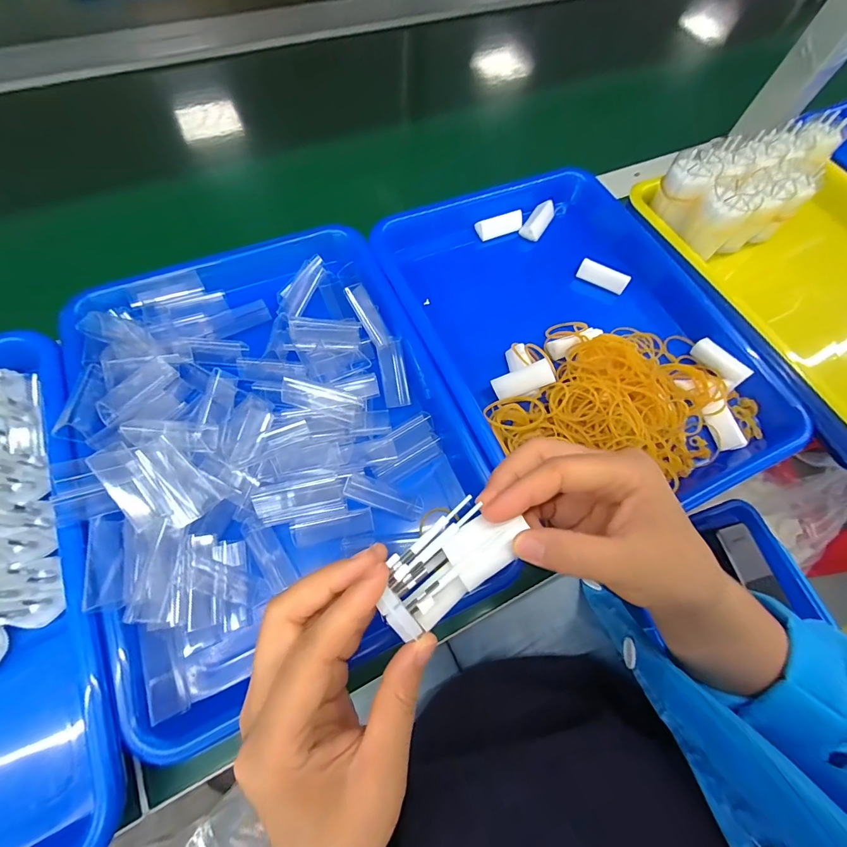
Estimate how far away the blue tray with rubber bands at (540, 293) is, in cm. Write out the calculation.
Edge pixels: (509, 184), (688, 510)
Physical size ≈ 33.3 cm
Apparent size = √((688 - 509)² + (510 - 184)²) = 372 px
Focal length ≈ 380 px
Distance from the camera = focal length × physical size / apparent size = 380 × 33.3 / 372 = 34.0 cm
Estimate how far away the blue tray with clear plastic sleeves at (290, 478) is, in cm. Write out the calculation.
Edge pixels: (90, 291), (214, 745)
Physical size ≈ 34.6 cm
Apparent size = √((214 - 90)² + (745 - 291)²) = 471 px
Distance from the camera = focal length × physical size / apparent size = 380 × 34.6 / 471 = 27.9 cm
